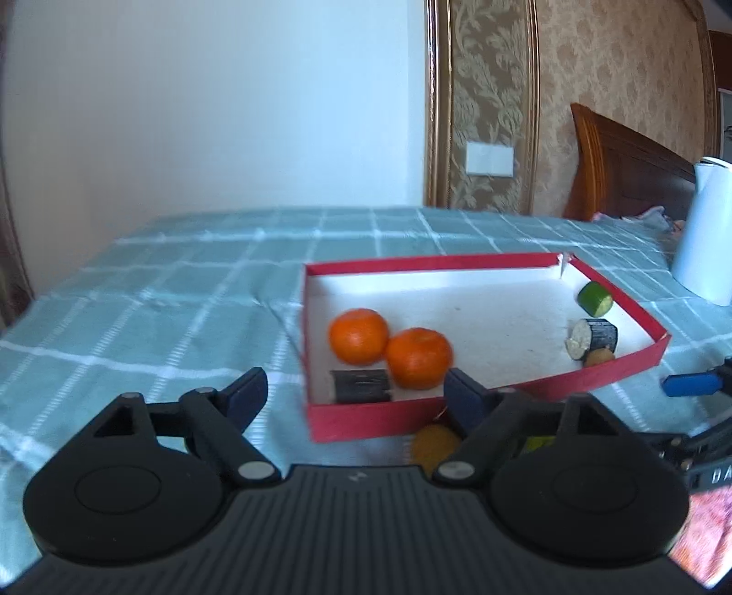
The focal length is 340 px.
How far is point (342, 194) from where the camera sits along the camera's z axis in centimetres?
89.4

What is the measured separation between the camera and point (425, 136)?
2.615 ft

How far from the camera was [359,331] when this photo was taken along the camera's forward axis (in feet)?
0.746

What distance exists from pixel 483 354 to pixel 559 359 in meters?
0.070

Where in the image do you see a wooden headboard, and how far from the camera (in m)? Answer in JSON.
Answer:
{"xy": [631, 169], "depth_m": 1.004}

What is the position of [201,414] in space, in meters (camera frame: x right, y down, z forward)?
(-0.042, 0.034, 0.081)

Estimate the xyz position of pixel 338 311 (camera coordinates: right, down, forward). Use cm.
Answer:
(-1.7, 2.1, 31.0)

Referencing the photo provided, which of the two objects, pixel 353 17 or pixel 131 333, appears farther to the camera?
pixel 353 17

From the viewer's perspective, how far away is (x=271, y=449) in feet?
0.579

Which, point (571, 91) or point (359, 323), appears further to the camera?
point (571, 91)

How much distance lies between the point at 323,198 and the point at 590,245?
2.154ft

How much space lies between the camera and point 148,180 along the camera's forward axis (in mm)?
729

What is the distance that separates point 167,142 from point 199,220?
0.301 metres

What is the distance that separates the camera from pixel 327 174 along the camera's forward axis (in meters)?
0.860

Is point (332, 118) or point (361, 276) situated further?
point (332, 118)

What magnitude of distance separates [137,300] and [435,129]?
2.516 feet

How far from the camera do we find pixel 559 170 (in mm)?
1021

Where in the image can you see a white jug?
(705, 238)

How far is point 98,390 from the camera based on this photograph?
0.659 feet
